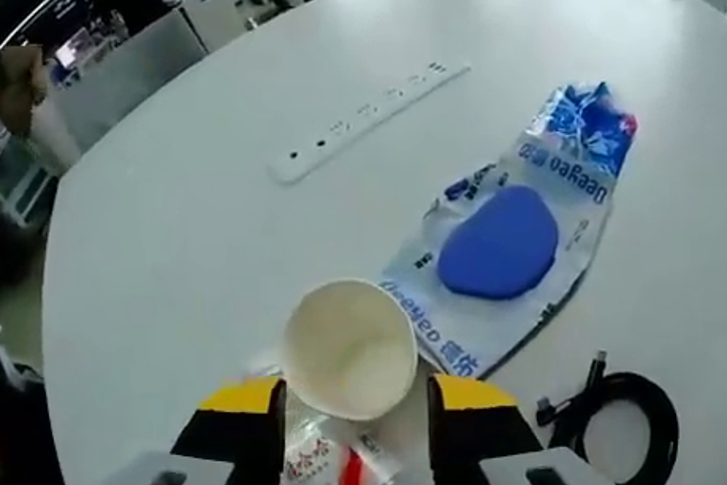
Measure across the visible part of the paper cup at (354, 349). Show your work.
Real span ~ 6.8 cm
Endpoints: (284, 342), (417, 357)
Span in the image = sqrt((417 - 284)**2 + (357 - 342)**2) = 134 px
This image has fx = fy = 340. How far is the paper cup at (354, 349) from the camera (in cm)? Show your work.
Distance = focal length * real span / span in the image = 340 * 6.8 / 134 = 17.3 cm
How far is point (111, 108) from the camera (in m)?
0.678
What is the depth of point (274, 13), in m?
2.647
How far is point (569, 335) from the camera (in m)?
0.197
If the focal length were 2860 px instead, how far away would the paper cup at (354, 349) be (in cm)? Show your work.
Distance = focal length * real span / span in the image = 2860 * 6.8 / 134 = 145.1 cm
